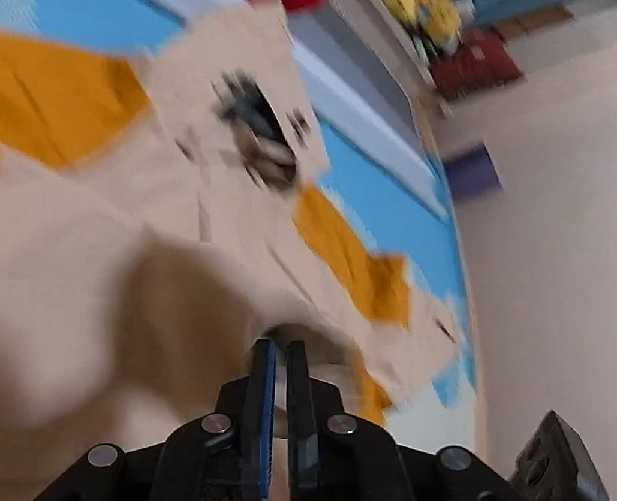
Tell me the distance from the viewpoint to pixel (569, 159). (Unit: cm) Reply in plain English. The range from the camera to pixel (569, 159) is 123.4cm.
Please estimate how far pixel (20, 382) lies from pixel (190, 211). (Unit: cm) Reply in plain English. Pixel (20, 382) and pixel (190, 211) sit about 20.2cm from each other.
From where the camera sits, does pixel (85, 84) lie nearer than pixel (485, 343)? Yes.
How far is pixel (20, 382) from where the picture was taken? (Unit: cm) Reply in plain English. In this image, the depth of pixel (20, 382) is roughly 15.5cm.
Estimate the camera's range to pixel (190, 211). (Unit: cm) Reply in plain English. Pixel (190, 211) has a depth from the camera of 31.2cm.
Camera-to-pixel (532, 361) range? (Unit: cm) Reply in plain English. From where the picture was taken, pixel (532, 361) is about 111.0cm away.
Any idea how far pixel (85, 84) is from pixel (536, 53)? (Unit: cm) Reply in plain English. Pixel (85, 84) and pixel (536, 53) are 178.7cm apart.
